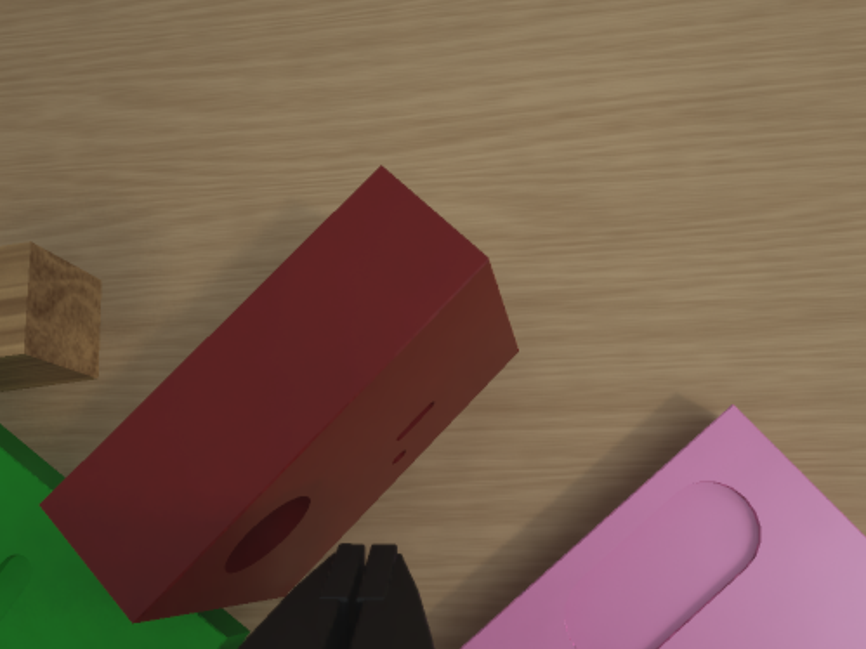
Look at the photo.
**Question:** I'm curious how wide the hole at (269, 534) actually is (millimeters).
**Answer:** 28 mm

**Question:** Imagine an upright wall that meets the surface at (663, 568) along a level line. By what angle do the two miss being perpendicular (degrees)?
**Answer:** 0 degrees

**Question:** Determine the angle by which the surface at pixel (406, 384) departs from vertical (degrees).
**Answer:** 0 degrees

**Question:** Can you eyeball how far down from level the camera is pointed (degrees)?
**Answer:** 70 degrees

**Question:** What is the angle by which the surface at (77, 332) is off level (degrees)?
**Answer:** 90 degrees

